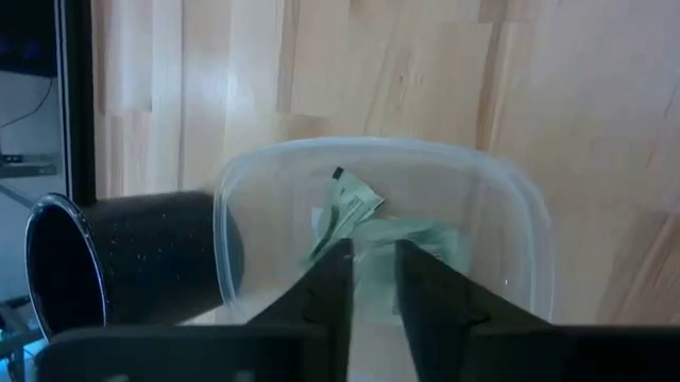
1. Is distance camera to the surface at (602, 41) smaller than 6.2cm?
no
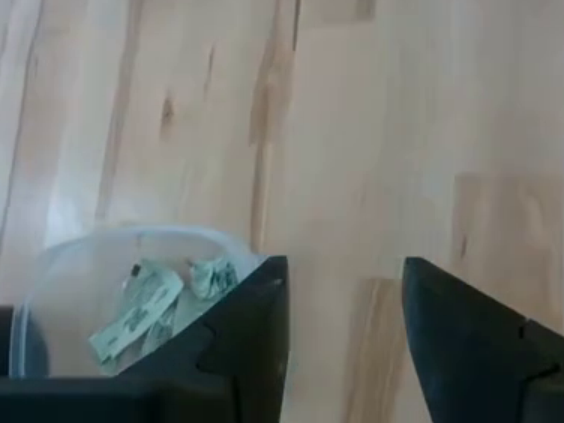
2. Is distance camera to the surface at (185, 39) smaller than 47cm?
yes
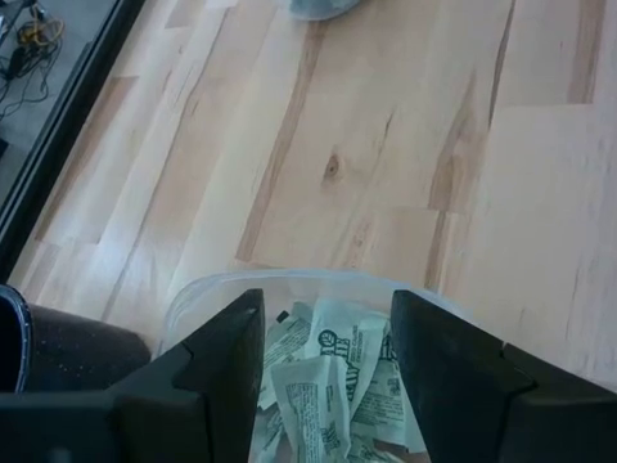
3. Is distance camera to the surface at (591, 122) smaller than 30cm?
yes
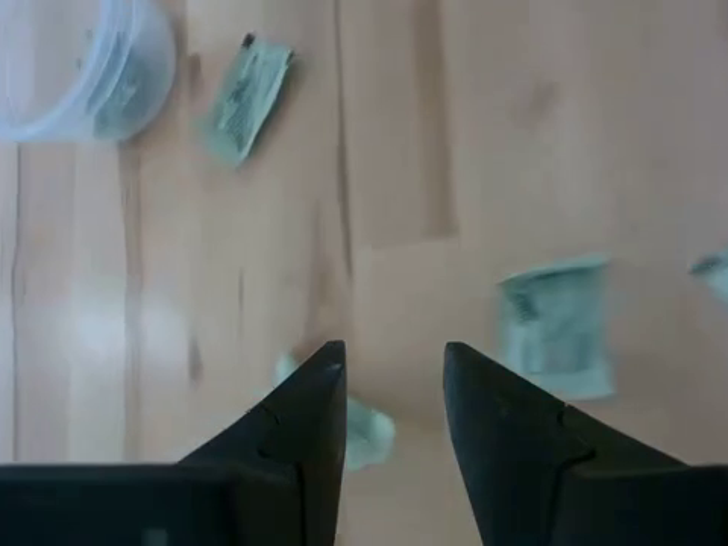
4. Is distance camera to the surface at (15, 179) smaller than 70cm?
yes
